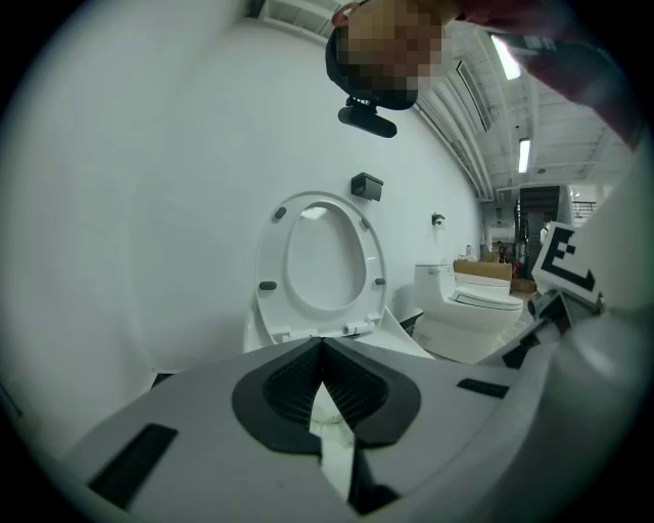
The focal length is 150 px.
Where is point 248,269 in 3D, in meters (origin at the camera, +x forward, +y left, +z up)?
(0.586, 0.313, -0.031)

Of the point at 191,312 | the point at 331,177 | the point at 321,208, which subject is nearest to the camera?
the point at 321,208

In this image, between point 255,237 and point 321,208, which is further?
point 255,237

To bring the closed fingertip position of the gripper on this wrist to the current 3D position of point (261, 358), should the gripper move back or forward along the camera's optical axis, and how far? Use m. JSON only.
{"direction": "back", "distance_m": 0.036}

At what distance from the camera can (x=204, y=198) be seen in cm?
48.6

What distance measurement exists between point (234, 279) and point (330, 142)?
872mm

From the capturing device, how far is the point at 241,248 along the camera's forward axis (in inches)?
22.45

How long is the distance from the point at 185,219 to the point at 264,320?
517mm

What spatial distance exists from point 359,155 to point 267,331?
41.44 inches

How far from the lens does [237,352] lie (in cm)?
55.5

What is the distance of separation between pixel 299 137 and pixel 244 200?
451mm

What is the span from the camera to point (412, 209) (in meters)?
1.17

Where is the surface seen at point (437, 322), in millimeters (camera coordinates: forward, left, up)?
(832, -725, -395)

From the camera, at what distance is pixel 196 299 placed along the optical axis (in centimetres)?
48.2

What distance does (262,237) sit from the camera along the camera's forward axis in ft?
1.10

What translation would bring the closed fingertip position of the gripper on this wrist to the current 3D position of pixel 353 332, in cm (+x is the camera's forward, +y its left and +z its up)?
(26.5, -6.2, -13.1)

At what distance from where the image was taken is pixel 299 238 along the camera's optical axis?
0.39 metres

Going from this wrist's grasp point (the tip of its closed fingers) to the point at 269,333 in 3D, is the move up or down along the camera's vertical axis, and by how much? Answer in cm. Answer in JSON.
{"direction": "down", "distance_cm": 10.1}

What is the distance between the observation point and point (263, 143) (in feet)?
1.90

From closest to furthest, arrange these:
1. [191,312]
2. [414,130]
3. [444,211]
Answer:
[191,312], [414,130], [444,211]

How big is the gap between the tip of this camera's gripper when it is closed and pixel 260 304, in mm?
247

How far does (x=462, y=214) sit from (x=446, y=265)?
2101 mm

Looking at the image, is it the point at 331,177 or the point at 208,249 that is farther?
the point at 331,177

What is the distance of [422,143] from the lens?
1.34 metres

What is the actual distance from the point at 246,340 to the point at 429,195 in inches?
73.58

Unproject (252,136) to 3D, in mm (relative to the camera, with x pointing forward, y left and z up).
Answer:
(552, 335, 576)
